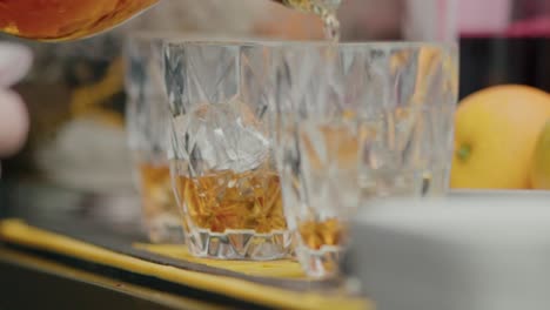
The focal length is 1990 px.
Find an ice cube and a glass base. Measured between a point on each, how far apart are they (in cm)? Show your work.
Ice cube: pixel (222, 137), depth ≈ 89.5 cm
Glass base: pixel (239, 244), depth ≈ 88.9 cm
Difference across the image ≈ 4.8 cm
Depth difference = 89.5 − 88.9 = 0.6 cm
Distance = √(difference across the image² + depth difference²) = √(4.8² + 0.6²) = 4.8 cm
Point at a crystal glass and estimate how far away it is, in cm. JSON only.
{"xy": [357, 133], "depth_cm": 80.9}
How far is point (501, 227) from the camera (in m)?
0.69
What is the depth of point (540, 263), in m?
0.69
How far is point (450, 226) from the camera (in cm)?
69.1
